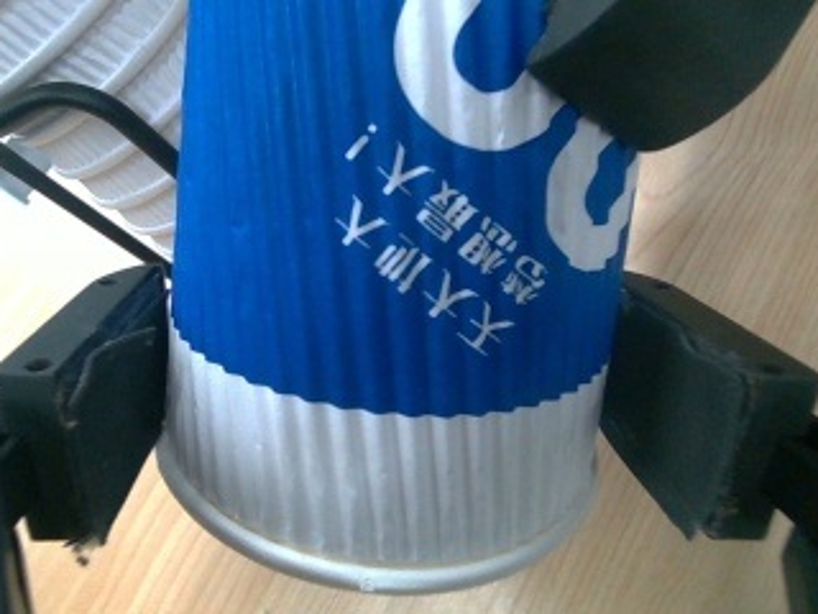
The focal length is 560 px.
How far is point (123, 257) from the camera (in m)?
0.347
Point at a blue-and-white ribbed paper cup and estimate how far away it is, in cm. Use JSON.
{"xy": [407, 193], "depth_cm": 6.2}
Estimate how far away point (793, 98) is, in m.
0.168
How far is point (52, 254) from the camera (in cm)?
40.9
